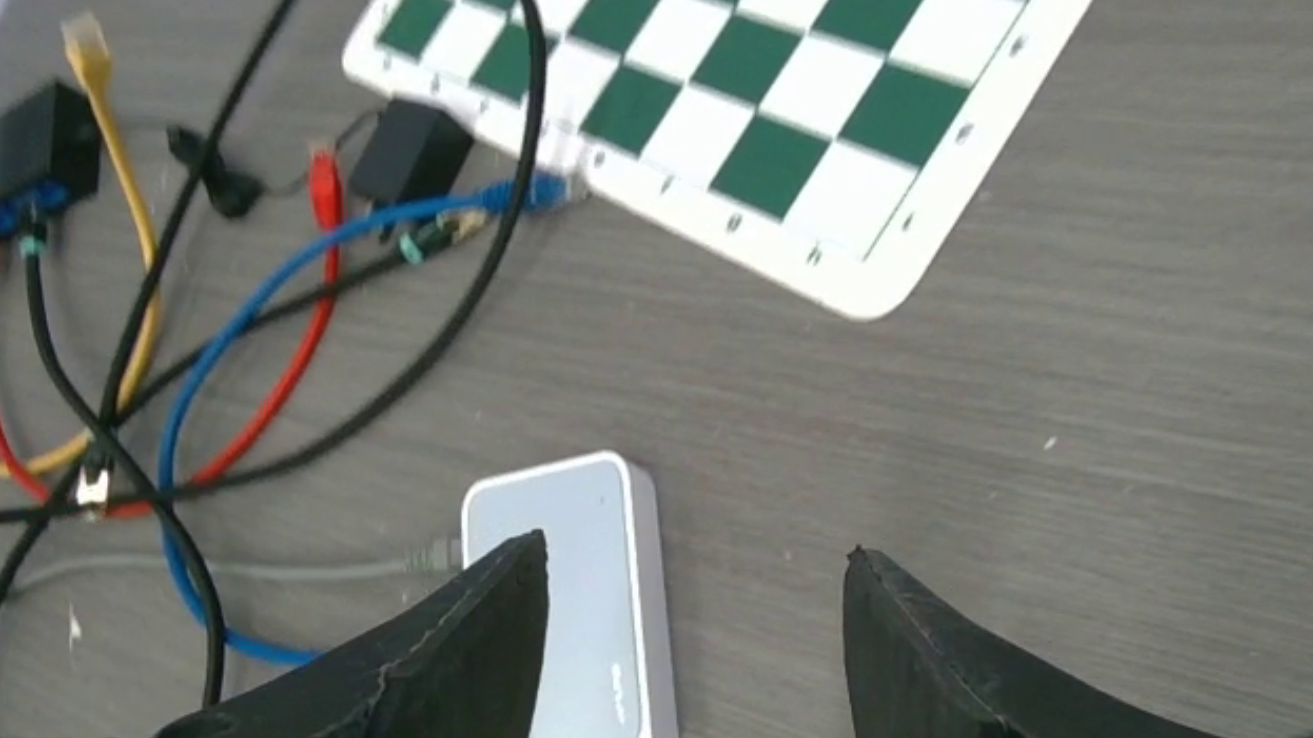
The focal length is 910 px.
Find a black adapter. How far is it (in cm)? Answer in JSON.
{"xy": [416, 154], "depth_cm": 39.0}
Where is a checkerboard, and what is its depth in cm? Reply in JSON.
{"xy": [793, 87], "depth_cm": 35.3}
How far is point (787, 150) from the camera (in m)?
0.348
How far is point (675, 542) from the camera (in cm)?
32.6
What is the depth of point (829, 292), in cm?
32.6
